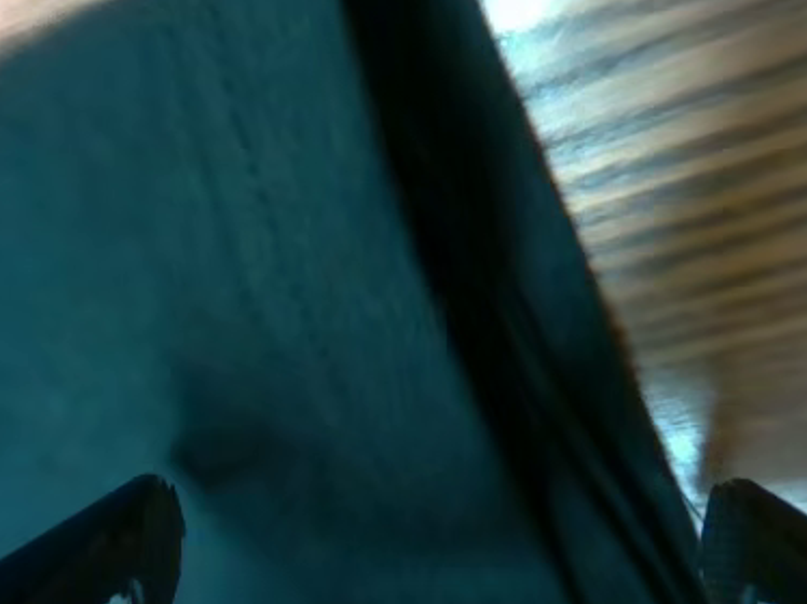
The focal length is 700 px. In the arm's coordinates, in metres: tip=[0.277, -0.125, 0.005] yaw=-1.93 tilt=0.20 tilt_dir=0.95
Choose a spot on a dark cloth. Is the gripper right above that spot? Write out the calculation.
Dark cloth: pixel (98, 290)
Spot straight below the gripper: (457, 453)
Error right in the picture ≈ -0.058 m
Error up in the picture ≈ 0.022 m
Picture right, in the arm's axes = (cos(yaw), sin(yaw)) = (cos(-1.93), sin(-1.93)) = (-0.352, -0.936)
Picture up, in the arm's axes = (-sin(yaw), cos(yaw)) = (0.936, -0.352)
Move = error right × picture right + error up × picture up = -0.058 × (-0.352, -0.936) + 0.022 × (0.936, -0.352) = (0.041, 0.047) m
Target = tip + move = (0.277, -0.125) + (0.041, 0.047) = (0.318, -0.078) m
Distance to move = √(0.041² + 0.047²) = 0.062 m
Lined up (within 0.02 m)? 0.062 ≥ 0.02, so no
